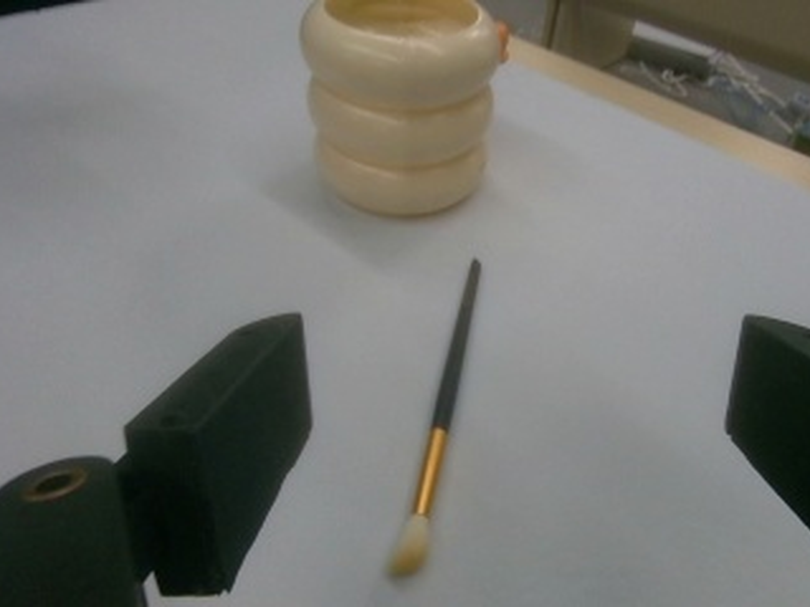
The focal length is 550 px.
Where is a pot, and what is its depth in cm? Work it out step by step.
Position in the image: (406, 107)
Edges: (310, 108), (492, 108)
Size in pixels = 492 - 310 = 182 px
Real size: about 9.7 cm
Distance = focal length * real size / size in pixels = 550 * 9.7 / 182 = 29.3 cm
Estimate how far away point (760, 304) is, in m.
0.30
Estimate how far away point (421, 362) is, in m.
0.25
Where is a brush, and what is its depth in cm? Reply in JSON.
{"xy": [446, 408], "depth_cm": 23.0}
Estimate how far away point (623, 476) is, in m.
0.22
